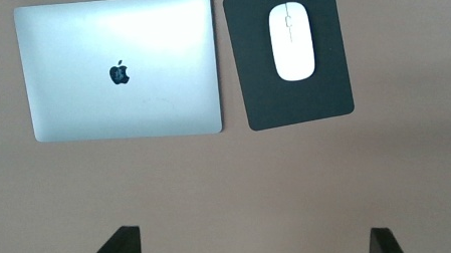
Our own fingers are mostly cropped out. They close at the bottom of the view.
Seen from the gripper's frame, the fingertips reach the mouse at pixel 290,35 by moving 3 cm right, 12 cm up and 41 cm forward.
